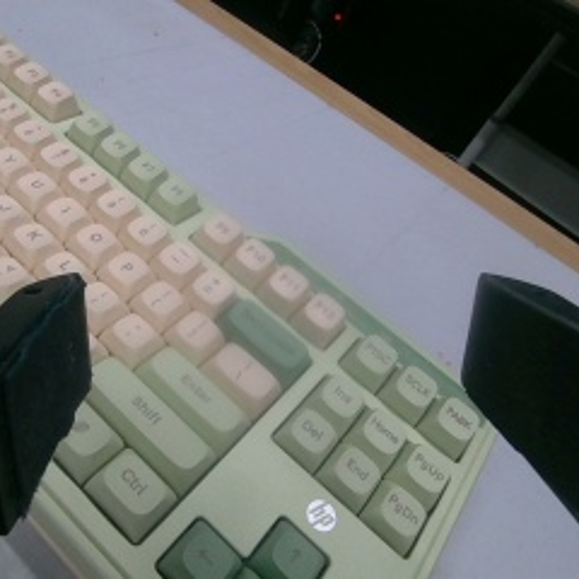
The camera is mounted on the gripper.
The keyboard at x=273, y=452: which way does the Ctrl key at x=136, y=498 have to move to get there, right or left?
right
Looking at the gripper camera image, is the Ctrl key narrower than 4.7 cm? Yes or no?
yes
